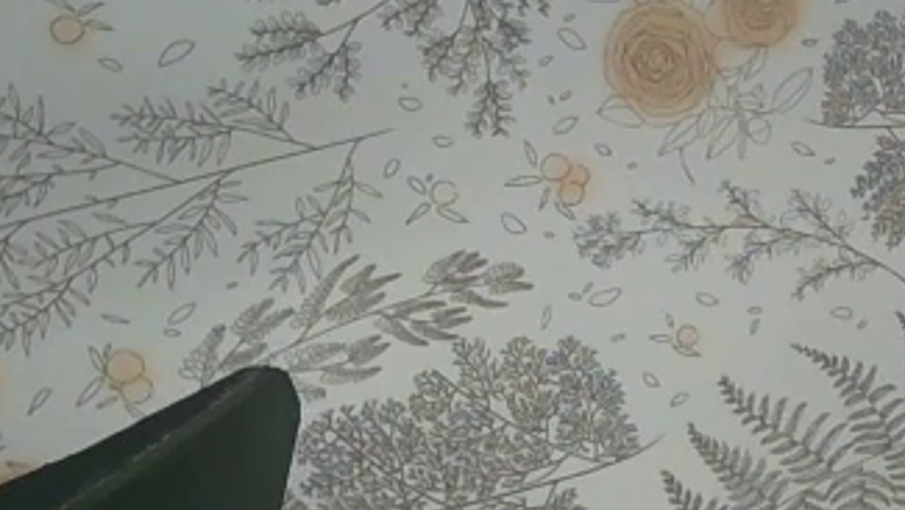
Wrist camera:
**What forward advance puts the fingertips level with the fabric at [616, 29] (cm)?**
around 20.7 cm

